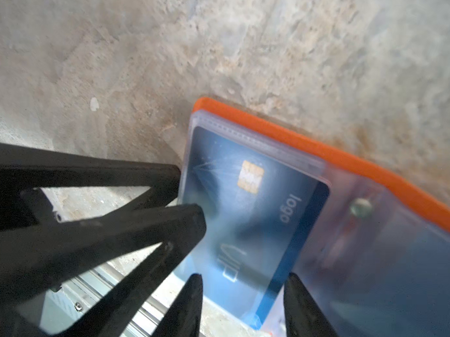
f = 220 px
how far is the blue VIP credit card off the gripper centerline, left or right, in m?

0.010 m right

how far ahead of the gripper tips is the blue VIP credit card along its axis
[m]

0.011 m

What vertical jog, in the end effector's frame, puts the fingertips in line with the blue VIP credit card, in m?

0.033 m up

